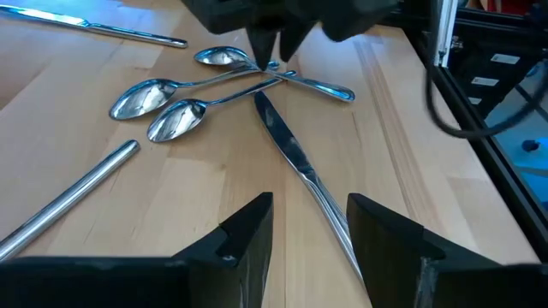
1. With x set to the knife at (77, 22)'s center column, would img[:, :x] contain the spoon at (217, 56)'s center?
No
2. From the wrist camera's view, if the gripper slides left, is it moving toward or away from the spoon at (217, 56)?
Toward
